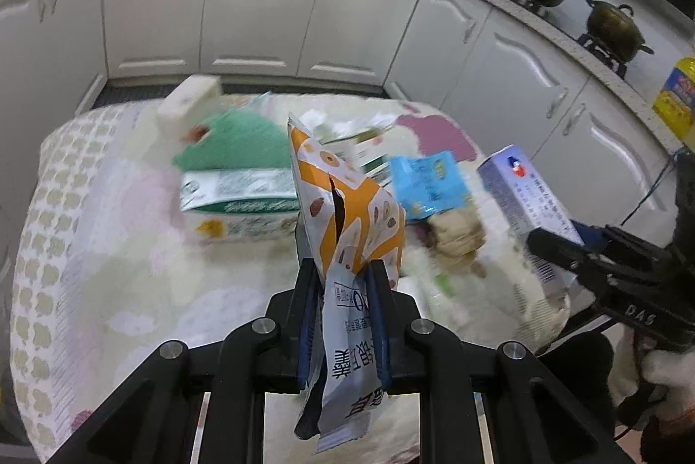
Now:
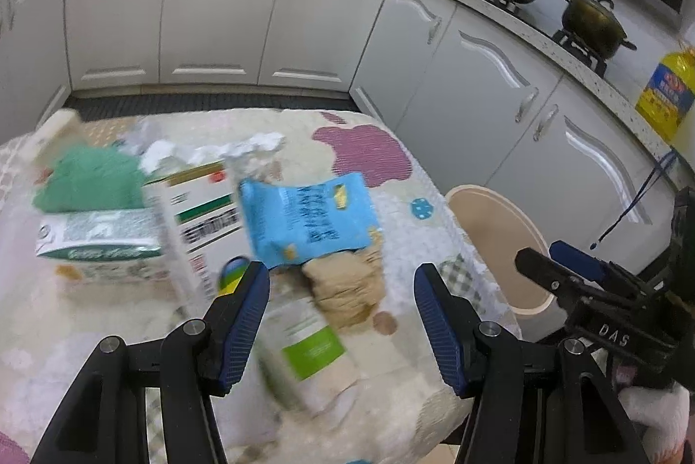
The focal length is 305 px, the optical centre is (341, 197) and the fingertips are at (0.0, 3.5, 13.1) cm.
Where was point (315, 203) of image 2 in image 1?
[426, 172]
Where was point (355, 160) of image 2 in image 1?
[433, 143]
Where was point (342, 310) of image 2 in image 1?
[455, 254]
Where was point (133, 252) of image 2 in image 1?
[297, 204]
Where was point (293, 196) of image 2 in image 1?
[413, 165]
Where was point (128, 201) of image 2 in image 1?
[280, 161]
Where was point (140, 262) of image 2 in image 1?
[299, 214]
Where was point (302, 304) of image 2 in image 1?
[424, 250]
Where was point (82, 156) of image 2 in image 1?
[243, 115]
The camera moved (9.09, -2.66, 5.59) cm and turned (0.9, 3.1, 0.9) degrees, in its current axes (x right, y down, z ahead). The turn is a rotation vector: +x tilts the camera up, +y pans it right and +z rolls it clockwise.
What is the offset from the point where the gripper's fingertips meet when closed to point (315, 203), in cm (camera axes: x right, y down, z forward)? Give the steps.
Match in image 1: (426, 172)
Lens distortion: small
With the camera's turn undone = (426, 172) rotated by (-0.9, -3.1, -0.9) degrees = (408, 176)
Parallax in x = 408 - 315 = 93 px
Pixels from centre = 408 - 341 = 67 px
Depth = (focal length * move right - pixels from centre * move ahead) / parallax = (305 * 9.09 - 67 * 5.59) / 93 = (2772.45 - 374.53) / 93 = 2397.92 / 93 = 25.8 cm
Right of the camera = (x - centre x) * depth / focal length = (315 - 341) * 25.8 / 305 = -2.2 cm
Down from the camera = (y - centre y) * depth / focal length = (203 - 197) * 25.8 / 305 = 0.5 cm
Offset = (right, down, depth) - fingertips = (-2.2, 0.5, 25.8) - (0.0, 3.5, 13.1) = (-2.2, -3.0, 12.7) cm
Between the fingers? no
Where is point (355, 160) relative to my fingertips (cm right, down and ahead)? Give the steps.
Match in image 1: (433, 143)
Lens distortion: too large to triangulate
Depth ≈ 36.7 cm
Right of the camera = (x - centre x) * depth / focal length = (355 - 341) * 36.7 / 305 = 1.7 cm
Down from the camera = (y - centre y) * depth / focal length = (160 - 197) * 36.7 / 305 = -4.5 cm
Offset = (right, down, depth) - fingertips = (1.7, -4.5, 36.7) - (0.0, 3.5, 13.1) = (1.7, -8.0, 23.6) cm
Between the fingers? no
